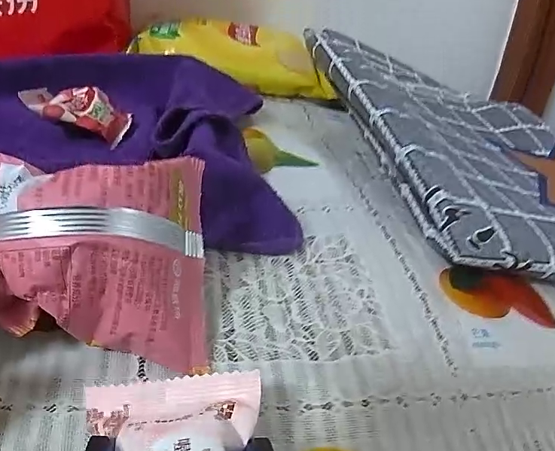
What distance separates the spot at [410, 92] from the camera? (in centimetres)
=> 44.8
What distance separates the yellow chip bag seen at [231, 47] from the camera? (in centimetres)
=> 39.6
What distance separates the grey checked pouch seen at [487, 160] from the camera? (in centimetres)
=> 34.5
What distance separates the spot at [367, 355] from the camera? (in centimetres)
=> 17.5
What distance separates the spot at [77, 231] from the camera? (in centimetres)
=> 13.1
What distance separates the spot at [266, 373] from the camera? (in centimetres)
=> 15.9
